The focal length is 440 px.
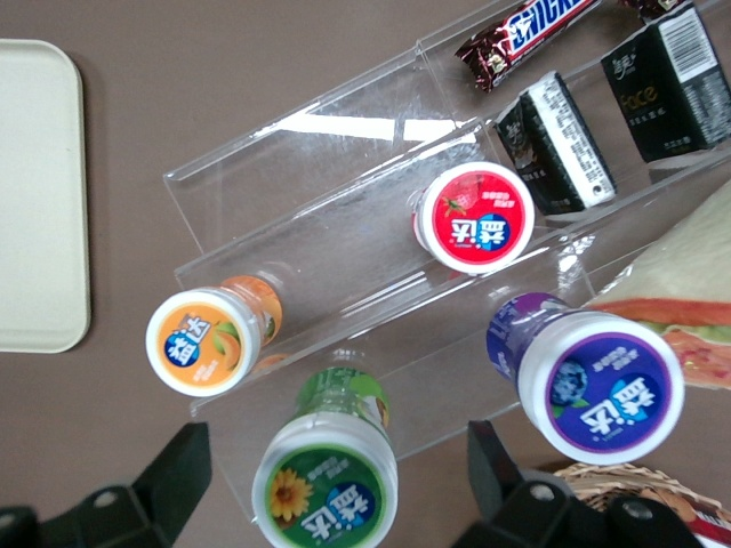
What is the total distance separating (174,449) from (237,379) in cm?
10.7

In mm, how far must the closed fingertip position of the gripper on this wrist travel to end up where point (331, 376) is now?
77

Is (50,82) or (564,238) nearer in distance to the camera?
(564,238)

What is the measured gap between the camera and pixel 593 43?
36.1 centimetres

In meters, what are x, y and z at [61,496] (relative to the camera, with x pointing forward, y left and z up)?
(0.411, 0.292, -0.209)

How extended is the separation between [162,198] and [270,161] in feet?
0.330

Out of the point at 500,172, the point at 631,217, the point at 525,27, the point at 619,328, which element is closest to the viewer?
the point at 619,328

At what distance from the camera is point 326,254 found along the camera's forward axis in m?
0.384

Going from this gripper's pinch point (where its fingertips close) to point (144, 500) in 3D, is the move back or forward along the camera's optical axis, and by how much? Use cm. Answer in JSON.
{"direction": "back", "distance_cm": 5.1}

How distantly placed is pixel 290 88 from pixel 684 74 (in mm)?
279

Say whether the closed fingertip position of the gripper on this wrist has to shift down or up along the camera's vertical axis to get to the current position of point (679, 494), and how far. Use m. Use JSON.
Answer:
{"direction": "down", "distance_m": 0.112}

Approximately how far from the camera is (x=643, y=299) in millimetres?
194

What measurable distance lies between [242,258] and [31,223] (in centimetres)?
19.2

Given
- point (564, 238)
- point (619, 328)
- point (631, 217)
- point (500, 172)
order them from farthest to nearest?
1. point (631, 217)
2. point (564, 238)
3. point (500, 172)
4. point (619, 328)

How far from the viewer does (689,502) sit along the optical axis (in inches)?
12.18

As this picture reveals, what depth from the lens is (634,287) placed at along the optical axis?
0.210 m

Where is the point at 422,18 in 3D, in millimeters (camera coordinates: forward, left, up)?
(364, -43, 213)

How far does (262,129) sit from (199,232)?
0.344 feet

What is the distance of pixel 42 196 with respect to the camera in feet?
1.263

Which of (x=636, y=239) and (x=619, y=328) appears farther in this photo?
(x=636, y=239)

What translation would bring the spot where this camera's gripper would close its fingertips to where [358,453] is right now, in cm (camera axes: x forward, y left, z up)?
(0.3, -0.5, -1.1)

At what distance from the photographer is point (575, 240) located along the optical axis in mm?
378

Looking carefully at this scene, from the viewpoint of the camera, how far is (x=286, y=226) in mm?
383

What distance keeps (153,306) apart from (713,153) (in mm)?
423

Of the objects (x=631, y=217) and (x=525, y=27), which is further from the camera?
(x=631, y=217)

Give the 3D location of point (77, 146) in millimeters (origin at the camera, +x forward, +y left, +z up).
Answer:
(378, 254, 111)

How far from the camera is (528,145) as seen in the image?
25.0 centimetres
